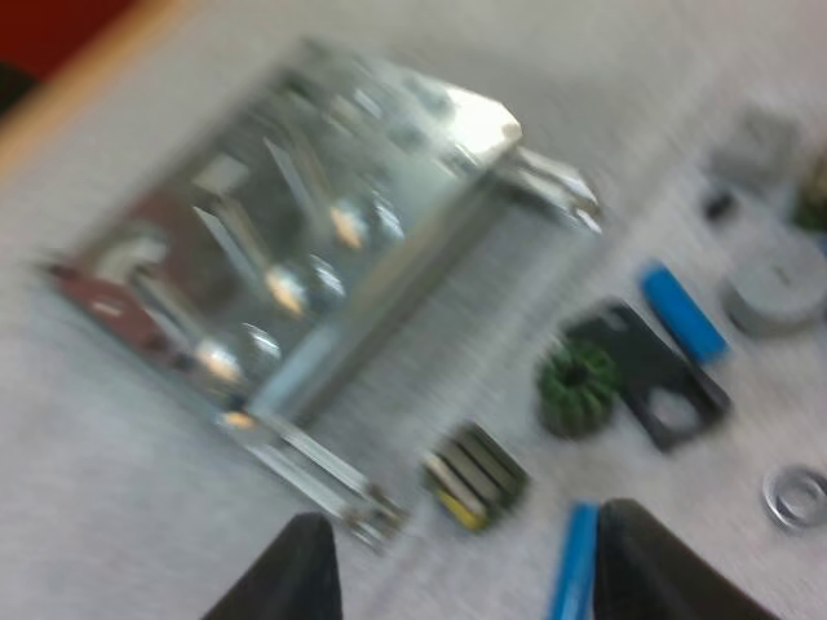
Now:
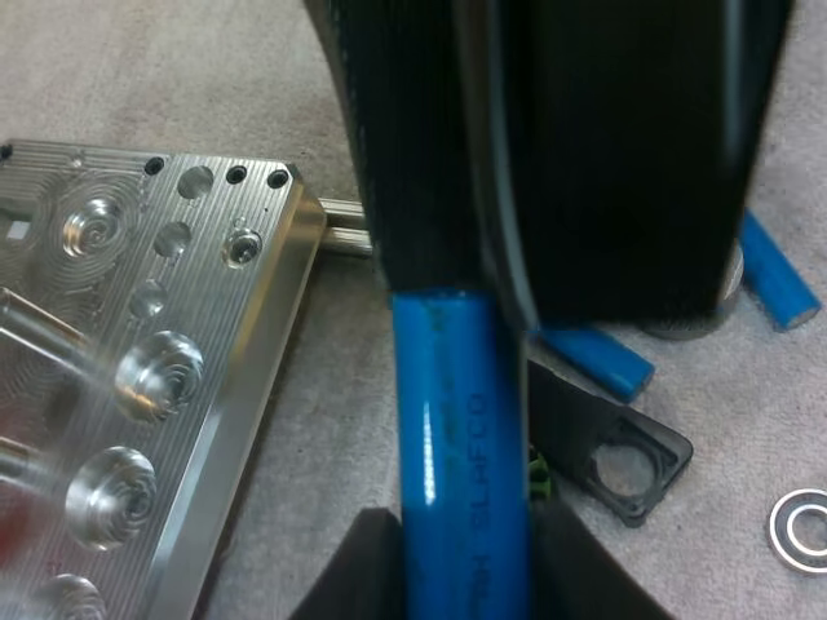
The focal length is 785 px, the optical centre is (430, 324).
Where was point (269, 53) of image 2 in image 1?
[521, 35]
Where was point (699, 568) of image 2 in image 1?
[701, 496]
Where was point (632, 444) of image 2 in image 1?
[685, 395]
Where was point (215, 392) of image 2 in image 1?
[398, 245]
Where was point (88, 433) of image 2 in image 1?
[304, 245]
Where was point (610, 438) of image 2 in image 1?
[670, 383]
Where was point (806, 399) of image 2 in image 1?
out of view
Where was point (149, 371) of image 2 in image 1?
[353, 215]
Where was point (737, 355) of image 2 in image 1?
[796, 361]
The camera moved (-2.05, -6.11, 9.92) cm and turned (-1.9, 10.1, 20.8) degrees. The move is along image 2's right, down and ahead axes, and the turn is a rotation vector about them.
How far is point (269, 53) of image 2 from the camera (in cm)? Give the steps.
Match in image 1: (521, 35)
Lens distortion: small
Corrected for the turn = (521, 35) rotated by (1.9, -10.1, -20.8) degrees = (270, 15)
Parallax in y = 15 - 53 = -38 px
Pixels from centre = 15 - 324 = -309 px
Depth = (focal length * move down - pixels from centre * move ahead) / parallax = (785 * (-6.11) - (-309) * 9.92) / (-38) = (-4796.35 - (-3065.28)) / (-38) = -1731.07 / (-38) = 45.6 cm
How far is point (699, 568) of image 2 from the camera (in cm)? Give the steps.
Match in image 1: (701, 496)
Lens distortion: small
Corrected for the turn = (701, 496) rotated by (1.9, -10.1, -20.8) degrees = (591, 384)
Parallax in y = 384 - 568 = -184 px
Pixels from centre = 384 - 324 = 60 px
Depth = (focal length * move down - pixels from centre * move ahead) / parallax = (785 * (-6.11) - 60 * 9.92) / (-184) = (-4796.35 - 595.2) / (-184) = -5391.55 / (-184) = 29.3 cm
